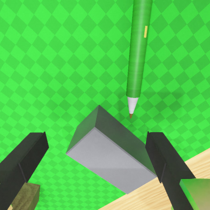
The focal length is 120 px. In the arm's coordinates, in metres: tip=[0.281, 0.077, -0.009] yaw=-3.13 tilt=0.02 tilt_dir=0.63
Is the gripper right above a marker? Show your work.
Marker: pixel (137, 50)
Spot straight below the gripper: (99, 119)
Gap right in the picture ≈ 0.037 m
Gap up in the picture ≈ 0.079 m
Picture right, in the arm's axes = (cos(yaw), sin(yaw)) = (cos(-3.13), sin(-3.13)) = (-1.000, -0.012)
Picture up, in the arm's axes = (-sin(yaw), cos(yaw)) = (0.012, -1.000)
Move = gap right × picture right + gap up × picture up = 0.037 × (-1.000, -0.012) + 0.079 × (0.012, -1.000) = (-0.036, -0.079) m
Target = tip + move = (0.281, 0.077) + (-0.036, -0.079) = (0.245, -0.002) m
Length of the move = √((-0.036)² + (-0.079)²) = 0.087 m
Lined up (within 0.02 m)? 0.087 ≥ 0.02, so no
